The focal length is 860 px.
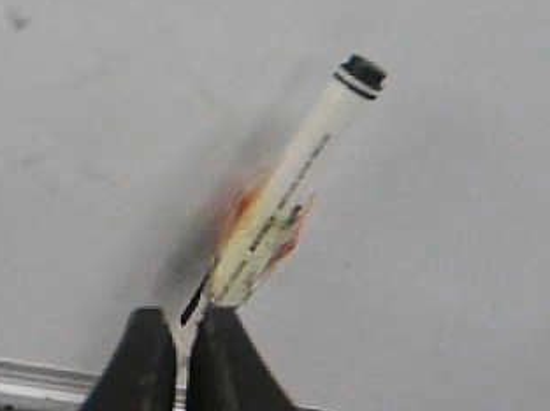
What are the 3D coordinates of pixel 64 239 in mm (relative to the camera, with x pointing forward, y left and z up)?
(289, 71, -12)

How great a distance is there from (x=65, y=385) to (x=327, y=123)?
0.14m

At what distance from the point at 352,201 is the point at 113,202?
0.289 ft

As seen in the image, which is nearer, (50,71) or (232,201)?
(50,71)

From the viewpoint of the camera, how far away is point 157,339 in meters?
0.10

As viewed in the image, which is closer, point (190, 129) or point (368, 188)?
point (190, 129)

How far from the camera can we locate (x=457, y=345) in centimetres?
37.9

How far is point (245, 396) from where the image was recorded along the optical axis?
9.0cm

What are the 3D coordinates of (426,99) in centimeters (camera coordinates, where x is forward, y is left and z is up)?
(30.6, -5.2, 3.7)

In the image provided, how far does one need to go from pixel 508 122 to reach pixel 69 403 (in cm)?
19.0

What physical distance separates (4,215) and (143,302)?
0.06m

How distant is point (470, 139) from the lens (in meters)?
0.32

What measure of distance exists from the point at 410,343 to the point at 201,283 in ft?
0.33

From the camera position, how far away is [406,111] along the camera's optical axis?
30.7cm

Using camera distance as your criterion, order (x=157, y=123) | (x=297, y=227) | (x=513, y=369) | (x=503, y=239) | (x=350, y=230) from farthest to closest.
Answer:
(x=513, y=369) > (x=503, y=239) > (x=350, y=230) > (x=297, y=227) > (x=157, y=123)

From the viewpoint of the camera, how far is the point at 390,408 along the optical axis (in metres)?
0.39

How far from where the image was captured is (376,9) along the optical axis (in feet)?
0.92

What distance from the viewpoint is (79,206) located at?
28.4 cm

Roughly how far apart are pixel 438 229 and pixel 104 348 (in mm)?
133

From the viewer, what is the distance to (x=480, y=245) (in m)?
0.35

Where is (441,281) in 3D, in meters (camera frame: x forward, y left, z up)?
(0.355, -0.065, -0.029)

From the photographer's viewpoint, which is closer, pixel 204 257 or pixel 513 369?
pixel 204 257

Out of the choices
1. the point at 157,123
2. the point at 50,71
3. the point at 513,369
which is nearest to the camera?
the point at 50,71
